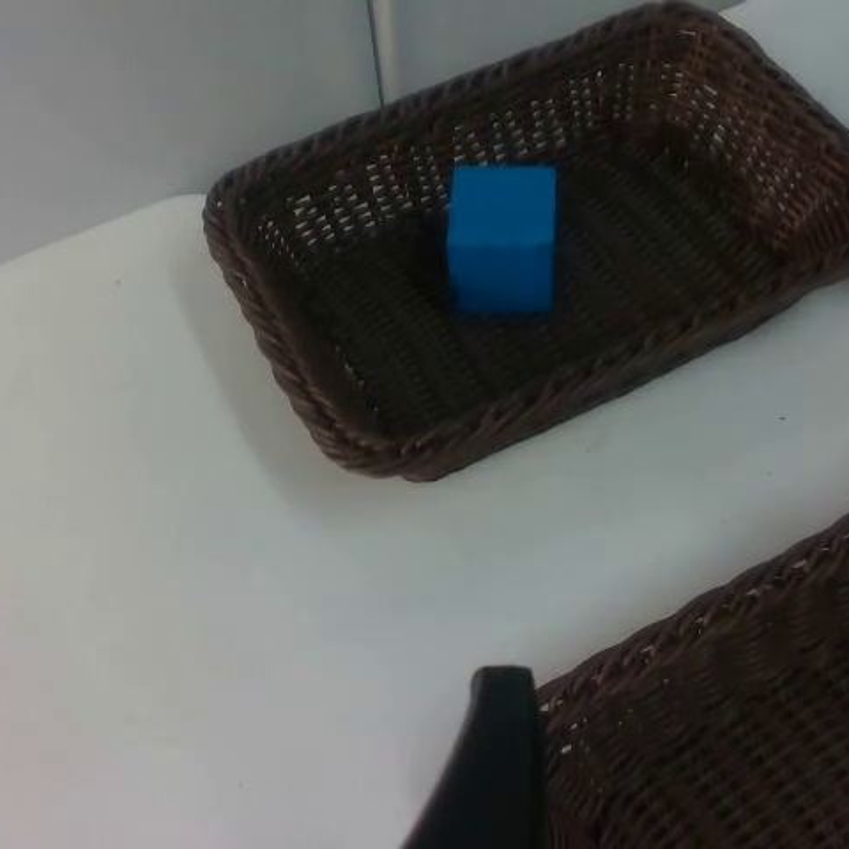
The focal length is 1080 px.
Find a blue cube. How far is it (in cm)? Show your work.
Location: (503, 207)
Edges: (502, 167), (502, 312)
Size in the image = 312 - 167 = 145 px
Real size ≈ 6.8 cm
Distance = focal length · real size / size in the image = 1080 · 6.8 / 145 = 50.6 cm
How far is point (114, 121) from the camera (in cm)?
56.1
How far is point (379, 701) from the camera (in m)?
0.458
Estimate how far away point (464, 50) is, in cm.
63.6
